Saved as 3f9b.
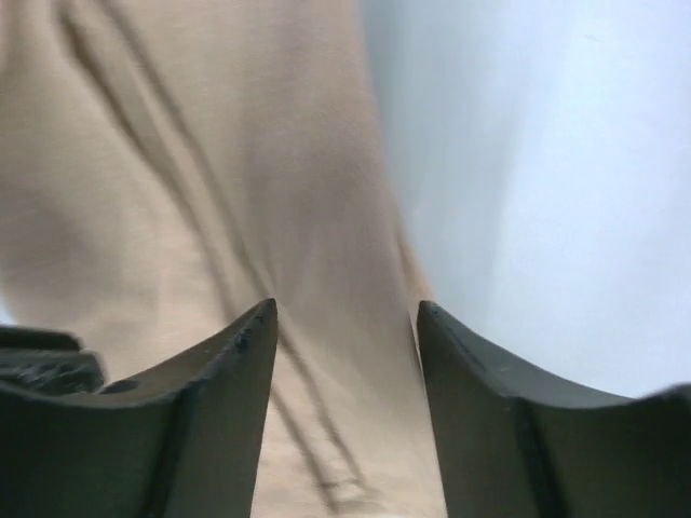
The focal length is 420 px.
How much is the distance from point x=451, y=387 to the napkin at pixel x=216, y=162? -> 10.8 centimetres
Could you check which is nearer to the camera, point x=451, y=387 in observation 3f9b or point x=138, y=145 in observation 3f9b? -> Point x=451, y=387 in observation 3f9b
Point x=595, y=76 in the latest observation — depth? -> 16.2 centimetres
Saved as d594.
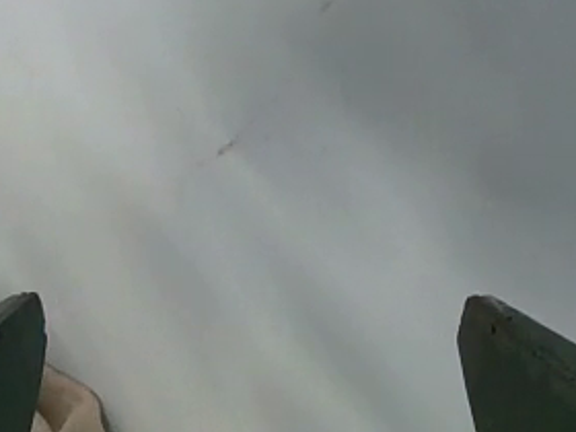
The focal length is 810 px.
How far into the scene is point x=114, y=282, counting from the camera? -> 23.9 centimetres
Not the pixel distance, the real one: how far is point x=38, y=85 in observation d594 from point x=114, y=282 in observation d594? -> 6.2 centimetres
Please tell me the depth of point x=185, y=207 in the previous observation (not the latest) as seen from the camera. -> 15.3 centimetres
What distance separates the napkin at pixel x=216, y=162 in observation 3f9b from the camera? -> 14.9 centimetres
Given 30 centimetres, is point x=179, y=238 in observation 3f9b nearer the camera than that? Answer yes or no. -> Yes
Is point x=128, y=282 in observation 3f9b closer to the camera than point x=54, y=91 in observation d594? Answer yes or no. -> Yes
